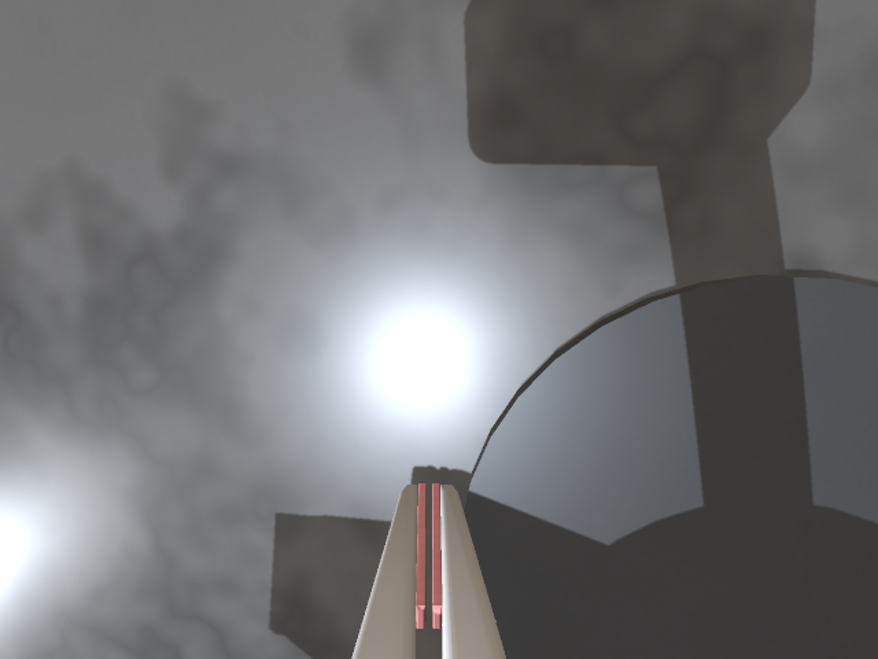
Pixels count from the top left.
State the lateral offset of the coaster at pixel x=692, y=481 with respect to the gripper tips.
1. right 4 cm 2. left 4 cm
1. right 4 cm
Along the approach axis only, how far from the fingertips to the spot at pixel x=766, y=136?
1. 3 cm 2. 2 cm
2. 2 cm
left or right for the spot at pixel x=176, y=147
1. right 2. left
2. left
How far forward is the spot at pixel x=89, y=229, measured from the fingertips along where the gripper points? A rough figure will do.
3 cm
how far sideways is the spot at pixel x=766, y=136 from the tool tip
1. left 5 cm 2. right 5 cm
2. right 5 cm
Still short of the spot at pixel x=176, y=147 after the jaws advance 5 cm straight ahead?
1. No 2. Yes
1. No
